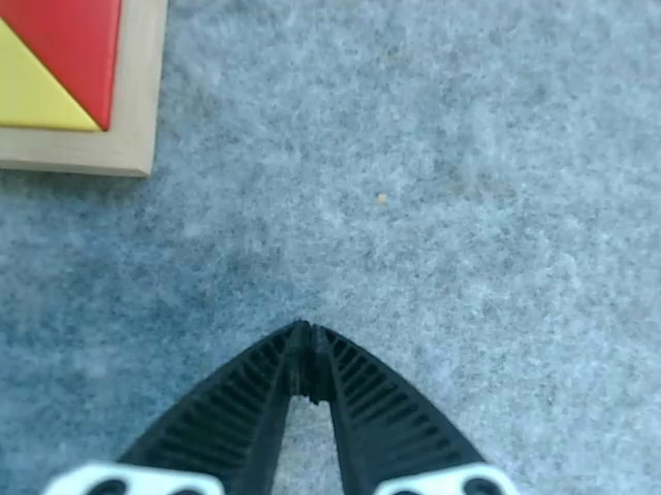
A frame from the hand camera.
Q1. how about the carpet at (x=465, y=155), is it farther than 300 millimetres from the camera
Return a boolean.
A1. False

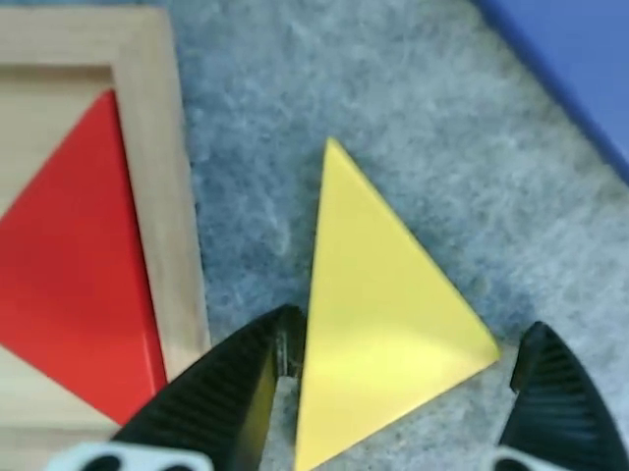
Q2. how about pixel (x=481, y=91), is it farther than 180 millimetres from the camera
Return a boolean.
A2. False

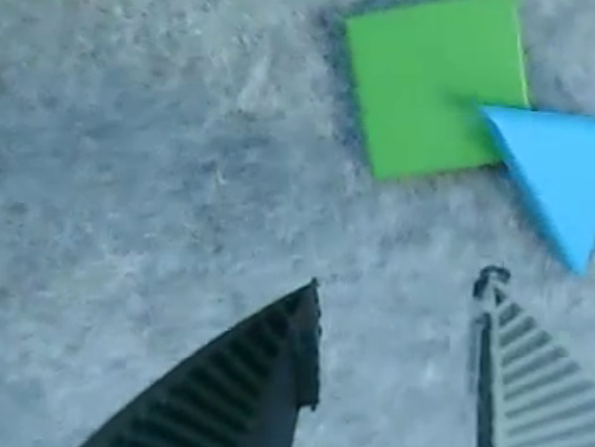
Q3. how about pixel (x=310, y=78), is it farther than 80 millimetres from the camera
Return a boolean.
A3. True

